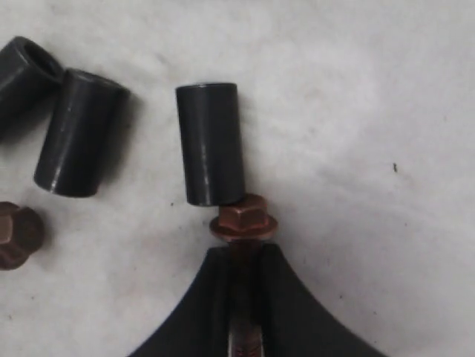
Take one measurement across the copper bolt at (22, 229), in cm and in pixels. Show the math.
Actual size ≈ 1.6 cm
Opposite edges: (22, 207), (22, 265)
Size in pixels = 265 - 207 = 58 px
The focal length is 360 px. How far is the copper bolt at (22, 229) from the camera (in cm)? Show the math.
Distance = focal length × actual size / size in pixels = 360 × 1.6 / 58 = 9.9 cm
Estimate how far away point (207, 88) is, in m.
0.09
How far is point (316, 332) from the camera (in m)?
0.07
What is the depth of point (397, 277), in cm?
11.1
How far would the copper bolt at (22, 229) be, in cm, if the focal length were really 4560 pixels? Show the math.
Distance = focal length × actual size / size in pixels = 4560 × 1.6 / 58 = 125.8 cm
